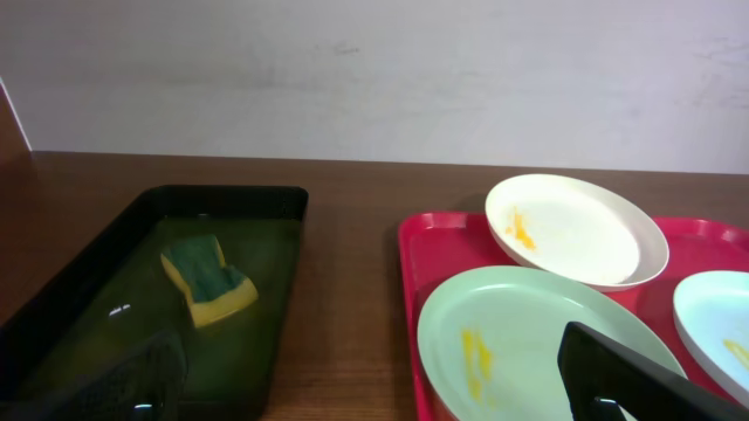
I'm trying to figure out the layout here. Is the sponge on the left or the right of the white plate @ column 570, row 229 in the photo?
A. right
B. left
B
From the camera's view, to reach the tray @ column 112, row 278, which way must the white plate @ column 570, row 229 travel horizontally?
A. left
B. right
A
